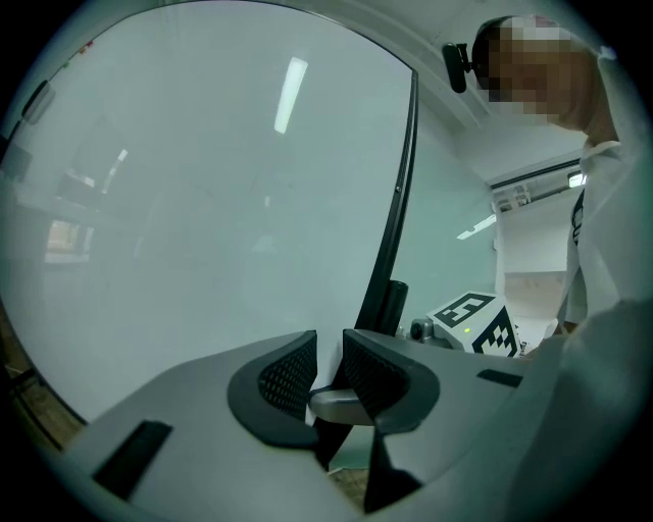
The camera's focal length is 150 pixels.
Guess how far point 207,185 is from the lens. Give it in centimeters.
21.6
How far is point 450,291 from me, looking through this camera? Give it in centimeters.
69.2
What is the distance between the camera and point 421,169? Give it in centimeters.
79.3
How far does point 427,210 lie from the point of view of this shot? Give it in centimeters.
75.0
Which is nearer to us in this shot, point 212,352 or point 410,207?
point 212,352
How far do you reckon point 450,291 is from point 410,207? Give it in centimeters.
50.1
